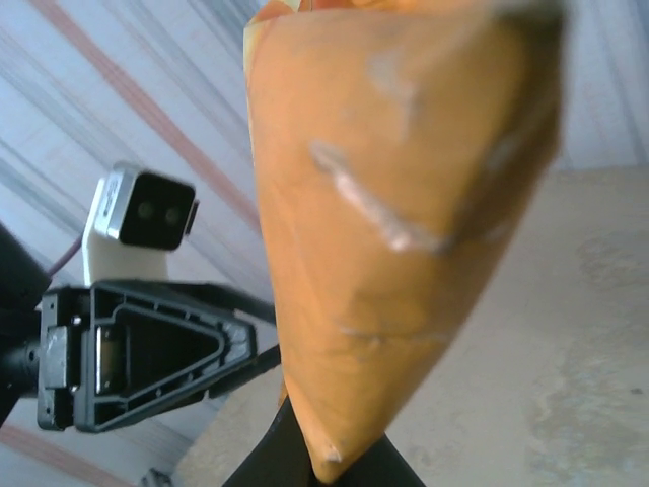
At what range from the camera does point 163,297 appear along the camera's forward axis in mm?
182

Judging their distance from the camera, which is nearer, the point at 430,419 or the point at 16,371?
the point at 16,371

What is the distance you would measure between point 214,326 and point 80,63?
646mm

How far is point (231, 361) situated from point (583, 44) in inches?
20.19

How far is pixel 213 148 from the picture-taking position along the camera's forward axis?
751 millimetres

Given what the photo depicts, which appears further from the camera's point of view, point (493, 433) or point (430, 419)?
point (430, 419)

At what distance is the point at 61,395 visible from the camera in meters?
0.172

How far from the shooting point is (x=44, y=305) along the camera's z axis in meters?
0.182

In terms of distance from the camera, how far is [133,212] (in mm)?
201

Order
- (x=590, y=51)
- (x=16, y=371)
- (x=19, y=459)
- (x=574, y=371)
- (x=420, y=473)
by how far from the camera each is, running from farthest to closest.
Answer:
(x=19, y=459)
(x=590, y=51)
(x=420, y=473)
(x=574, y=371)
(x=16, y=371)

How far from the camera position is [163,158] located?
27.78 inches

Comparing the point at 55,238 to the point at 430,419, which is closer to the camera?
the point at 430,419

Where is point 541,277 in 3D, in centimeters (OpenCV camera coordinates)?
(27.0, 4.5, 49.0)

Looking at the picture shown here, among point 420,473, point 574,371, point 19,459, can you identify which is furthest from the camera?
point 19,459

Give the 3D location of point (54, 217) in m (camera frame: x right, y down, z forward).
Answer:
(-0.424, -0.037, 0.627)

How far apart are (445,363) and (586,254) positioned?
213 millimetres

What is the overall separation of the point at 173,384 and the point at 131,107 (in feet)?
2.062

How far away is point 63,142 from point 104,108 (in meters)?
0.085

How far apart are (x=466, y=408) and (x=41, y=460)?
26.42 inches

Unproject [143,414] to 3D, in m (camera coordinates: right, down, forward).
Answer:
(-0.079, 0.076, 0.175)

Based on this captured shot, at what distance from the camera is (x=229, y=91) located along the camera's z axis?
2.486 feet

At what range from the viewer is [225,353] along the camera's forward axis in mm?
174

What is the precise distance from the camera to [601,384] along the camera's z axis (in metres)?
0.370
